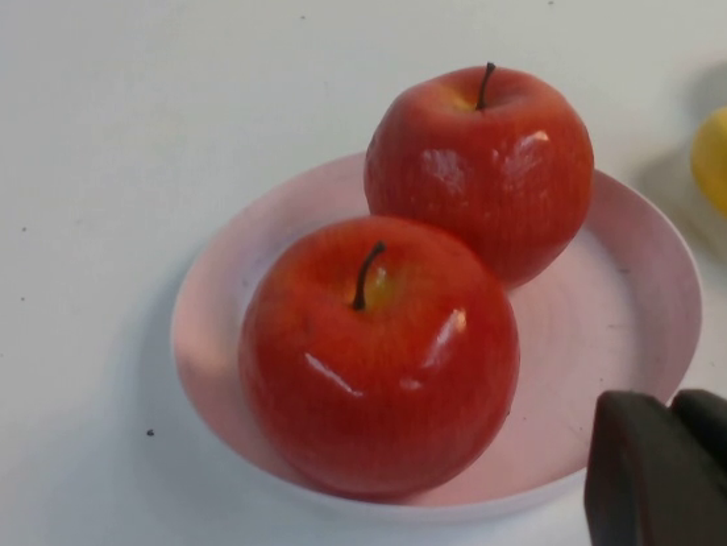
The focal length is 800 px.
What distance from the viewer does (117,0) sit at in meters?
0.574

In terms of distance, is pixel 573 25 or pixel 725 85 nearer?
pixel 725 85

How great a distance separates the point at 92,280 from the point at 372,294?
17.5 centimetres

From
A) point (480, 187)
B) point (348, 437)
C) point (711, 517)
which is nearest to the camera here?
point (711, 517)

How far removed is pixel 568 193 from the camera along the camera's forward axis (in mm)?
264

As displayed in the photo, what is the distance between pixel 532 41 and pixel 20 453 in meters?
0.339

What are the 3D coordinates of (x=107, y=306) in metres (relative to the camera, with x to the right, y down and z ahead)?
(-0.107, 0.014, 0.333)

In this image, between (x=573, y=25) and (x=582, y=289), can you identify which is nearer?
(x=582, y=289)

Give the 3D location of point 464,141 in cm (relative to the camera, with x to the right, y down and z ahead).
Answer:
(3.2, -4.2, 25.6)

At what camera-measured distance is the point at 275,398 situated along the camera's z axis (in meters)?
0.216

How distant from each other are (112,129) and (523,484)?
0.305 m

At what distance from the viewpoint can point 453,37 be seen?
47.1cm

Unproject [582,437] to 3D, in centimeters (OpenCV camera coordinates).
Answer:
(7.0, 5.2, 25.6)

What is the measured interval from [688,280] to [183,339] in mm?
181

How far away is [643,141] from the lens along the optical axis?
37.3 cm

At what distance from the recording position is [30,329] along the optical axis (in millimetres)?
328

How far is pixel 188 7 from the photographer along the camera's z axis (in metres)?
0.550

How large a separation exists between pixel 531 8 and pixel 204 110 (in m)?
0.205

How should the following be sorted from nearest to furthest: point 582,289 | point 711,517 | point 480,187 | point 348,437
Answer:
point 711,517 < point 348,437 < point 480,187 < point 582,289

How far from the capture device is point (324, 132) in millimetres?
412

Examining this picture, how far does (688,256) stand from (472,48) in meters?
0.217

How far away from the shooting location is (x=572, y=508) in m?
0.241

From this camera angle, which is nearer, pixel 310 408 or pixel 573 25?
pixel 310 408
